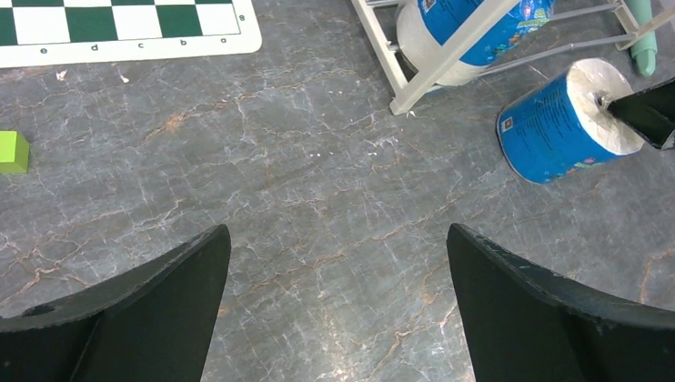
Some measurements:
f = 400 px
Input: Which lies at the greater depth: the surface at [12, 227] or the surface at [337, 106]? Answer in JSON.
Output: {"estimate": "surface at [337, 106]"}
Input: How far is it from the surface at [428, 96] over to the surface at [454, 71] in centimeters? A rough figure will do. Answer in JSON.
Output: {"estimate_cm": 6}
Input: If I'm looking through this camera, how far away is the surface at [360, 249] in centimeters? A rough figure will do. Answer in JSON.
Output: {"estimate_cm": 37}
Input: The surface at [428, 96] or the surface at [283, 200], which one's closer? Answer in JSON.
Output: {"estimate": "surface at [283, 200]"}
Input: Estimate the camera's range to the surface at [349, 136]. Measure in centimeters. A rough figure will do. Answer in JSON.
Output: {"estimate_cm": 40}
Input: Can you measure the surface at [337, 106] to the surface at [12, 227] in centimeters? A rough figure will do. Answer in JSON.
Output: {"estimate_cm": 29}
